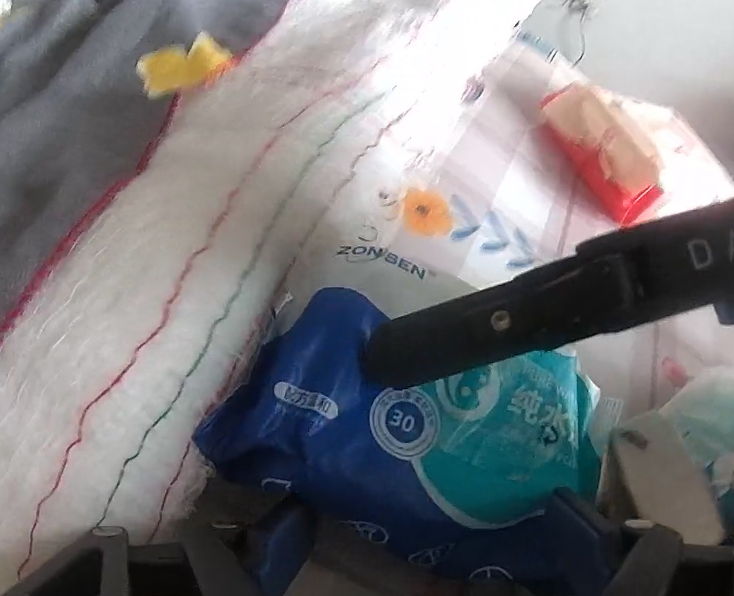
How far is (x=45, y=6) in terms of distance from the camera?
230 millimetres

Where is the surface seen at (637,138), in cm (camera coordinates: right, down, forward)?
(19.1, -12.2, 35.0)

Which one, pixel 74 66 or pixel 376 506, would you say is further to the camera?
pixel 74 66

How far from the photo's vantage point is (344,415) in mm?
136

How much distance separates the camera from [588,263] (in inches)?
4.19

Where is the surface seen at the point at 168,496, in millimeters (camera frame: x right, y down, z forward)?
(-49, 46, 119)

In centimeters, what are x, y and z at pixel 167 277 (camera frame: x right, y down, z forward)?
(-5.2, -0.6, 13.7)

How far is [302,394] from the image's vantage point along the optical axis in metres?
0.136

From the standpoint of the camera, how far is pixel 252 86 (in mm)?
215

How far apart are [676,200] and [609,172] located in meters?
0.060

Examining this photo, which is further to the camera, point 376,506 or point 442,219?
point 442,219

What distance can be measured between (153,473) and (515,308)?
9.1 cm

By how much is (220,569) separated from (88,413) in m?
0.055

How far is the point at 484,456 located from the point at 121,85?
20.3 cm

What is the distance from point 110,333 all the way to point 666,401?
0.283m

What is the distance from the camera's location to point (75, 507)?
0.100 meters

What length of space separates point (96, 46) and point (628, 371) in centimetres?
32.2

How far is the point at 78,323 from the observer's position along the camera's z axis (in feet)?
0.397

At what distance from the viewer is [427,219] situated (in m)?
0.284

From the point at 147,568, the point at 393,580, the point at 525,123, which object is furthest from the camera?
the point at 525,123

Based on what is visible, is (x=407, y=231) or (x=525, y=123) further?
(x=525, y=123)

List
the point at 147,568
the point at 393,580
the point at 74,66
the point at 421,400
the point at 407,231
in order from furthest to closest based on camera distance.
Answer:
the point at 407,231
the point at 74,66
the point at 393,580
the point at 421,400
the point at 147,568

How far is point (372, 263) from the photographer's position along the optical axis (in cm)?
16.4
